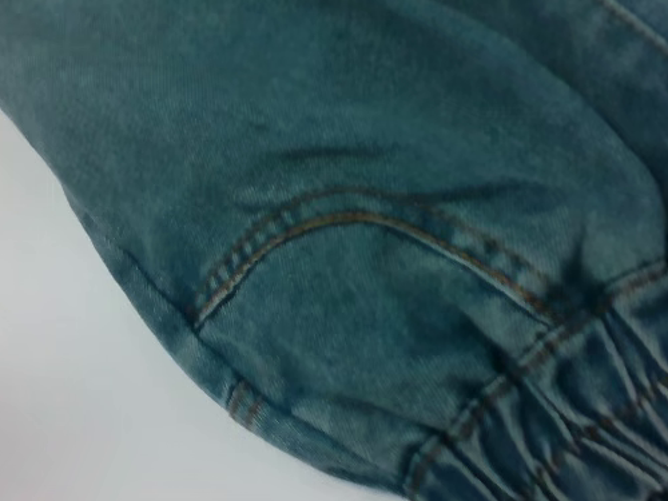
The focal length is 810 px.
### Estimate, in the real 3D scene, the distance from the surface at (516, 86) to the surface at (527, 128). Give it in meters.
approx 0.015 m

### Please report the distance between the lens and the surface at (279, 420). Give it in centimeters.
I'd say 24.1 cm.

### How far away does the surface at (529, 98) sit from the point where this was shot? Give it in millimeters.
I'd estimate 246 mm.

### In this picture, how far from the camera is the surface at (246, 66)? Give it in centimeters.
I'd estimate 27.7 cm.

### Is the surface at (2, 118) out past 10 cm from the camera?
yes

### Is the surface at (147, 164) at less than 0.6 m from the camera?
yes

